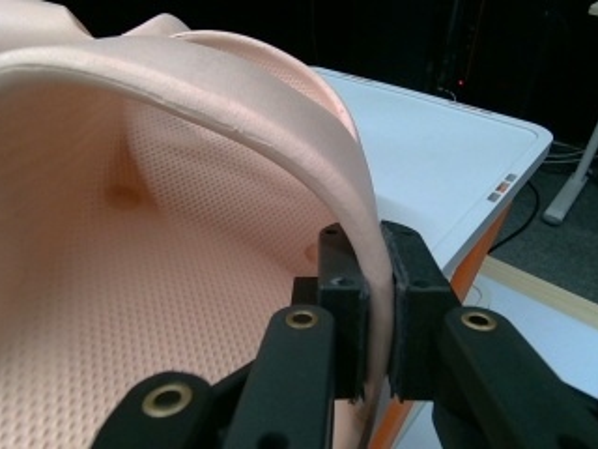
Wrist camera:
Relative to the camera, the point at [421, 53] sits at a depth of 147.5 cm.
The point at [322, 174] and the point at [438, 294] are 3.1 cm apart.
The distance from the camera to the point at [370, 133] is 28.1 cm.
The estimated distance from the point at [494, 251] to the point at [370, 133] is 131.0 cm.
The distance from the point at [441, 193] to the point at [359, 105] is 13.3 cm.
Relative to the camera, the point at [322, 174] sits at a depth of 7.9 cm.
